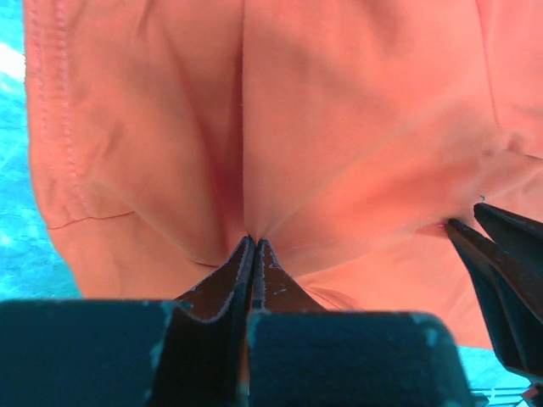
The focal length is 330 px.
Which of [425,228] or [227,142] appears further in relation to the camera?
[425,228]

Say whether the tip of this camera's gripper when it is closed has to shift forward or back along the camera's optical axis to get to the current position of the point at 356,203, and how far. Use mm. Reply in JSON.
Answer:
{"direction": "forward", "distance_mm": 42}

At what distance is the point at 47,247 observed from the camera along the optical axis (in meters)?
0.156

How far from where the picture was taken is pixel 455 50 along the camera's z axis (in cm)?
16.4

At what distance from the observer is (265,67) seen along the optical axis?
0.137m

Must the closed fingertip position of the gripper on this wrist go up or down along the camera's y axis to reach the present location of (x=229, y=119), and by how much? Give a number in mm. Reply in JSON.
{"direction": "up", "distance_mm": 56}

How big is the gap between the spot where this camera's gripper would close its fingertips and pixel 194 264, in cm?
4.3

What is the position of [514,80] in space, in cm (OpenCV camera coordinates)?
(14.6, -7.4, 19.6)

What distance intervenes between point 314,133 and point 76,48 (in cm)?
10.1

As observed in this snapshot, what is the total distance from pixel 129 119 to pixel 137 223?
0.176 ft

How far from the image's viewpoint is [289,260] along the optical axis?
18.8 centimetres

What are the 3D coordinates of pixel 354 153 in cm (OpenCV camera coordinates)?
(4.3, -2.7, 17.0)

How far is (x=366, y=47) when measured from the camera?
5.84 inches

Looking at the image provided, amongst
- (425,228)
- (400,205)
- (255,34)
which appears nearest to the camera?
(255,34)

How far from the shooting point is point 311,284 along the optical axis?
0.231 m

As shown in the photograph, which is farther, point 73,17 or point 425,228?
point 425,228

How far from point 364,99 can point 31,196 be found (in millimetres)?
156

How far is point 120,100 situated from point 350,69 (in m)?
0.100

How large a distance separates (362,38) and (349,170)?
0.063 meters

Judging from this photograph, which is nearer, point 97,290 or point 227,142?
point 227,142

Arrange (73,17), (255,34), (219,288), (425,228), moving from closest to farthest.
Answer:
(219,288) → (73,17) → (255,34) → (425,228)

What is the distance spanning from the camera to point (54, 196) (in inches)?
5.58

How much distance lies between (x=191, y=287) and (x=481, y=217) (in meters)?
0.174

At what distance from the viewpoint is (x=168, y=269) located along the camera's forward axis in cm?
18.7

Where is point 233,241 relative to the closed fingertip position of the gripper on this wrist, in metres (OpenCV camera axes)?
(-0.014, 0.001, 0.028)

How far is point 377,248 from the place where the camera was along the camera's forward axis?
22.9 centimetres

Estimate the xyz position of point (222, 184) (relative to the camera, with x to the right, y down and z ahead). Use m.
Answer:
(-0.023, -0.010, 0.162)
